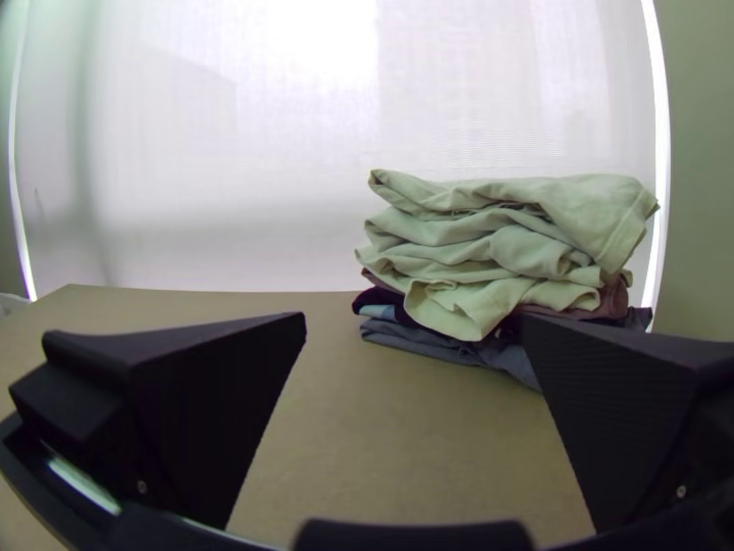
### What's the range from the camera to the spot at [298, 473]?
22.8 centimetres.

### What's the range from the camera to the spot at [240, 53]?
55.8 centimetres.

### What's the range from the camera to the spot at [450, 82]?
53.9 centimetres.

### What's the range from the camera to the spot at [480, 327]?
29.5 centimetres.

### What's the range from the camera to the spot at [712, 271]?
46.9 centimetres.

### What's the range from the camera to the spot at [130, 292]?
64.4 centimetres.

